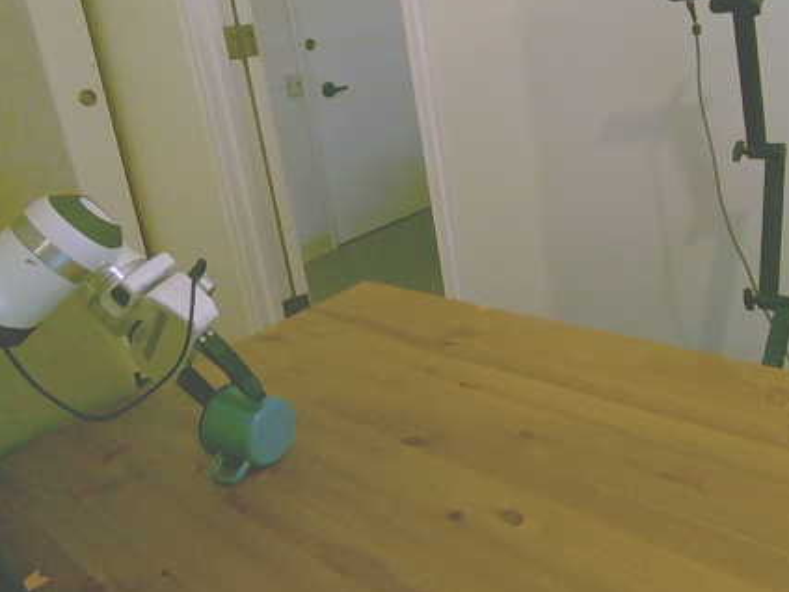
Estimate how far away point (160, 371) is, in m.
0.91
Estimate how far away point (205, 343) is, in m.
0.83
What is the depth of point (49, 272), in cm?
76.3
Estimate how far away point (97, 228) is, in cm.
78.9
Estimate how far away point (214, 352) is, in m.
0.84
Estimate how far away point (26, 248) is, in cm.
75.4
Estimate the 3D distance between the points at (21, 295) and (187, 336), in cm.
16.9
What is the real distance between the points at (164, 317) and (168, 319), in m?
0.006
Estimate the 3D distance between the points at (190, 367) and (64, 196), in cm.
26.2
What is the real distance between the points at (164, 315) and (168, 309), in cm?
2.1
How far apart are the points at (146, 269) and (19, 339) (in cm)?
14.2
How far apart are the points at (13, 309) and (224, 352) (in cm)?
21.5
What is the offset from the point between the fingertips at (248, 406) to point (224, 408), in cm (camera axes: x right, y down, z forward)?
-3.8, 0.9, 2.5
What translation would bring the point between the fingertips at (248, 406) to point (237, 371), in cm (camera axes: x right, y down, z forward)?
-0.1, -5.1, -3.7
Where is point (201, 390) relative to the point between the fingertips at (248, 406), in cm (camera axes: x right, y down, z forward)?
-6.5, -1.4, 2.5
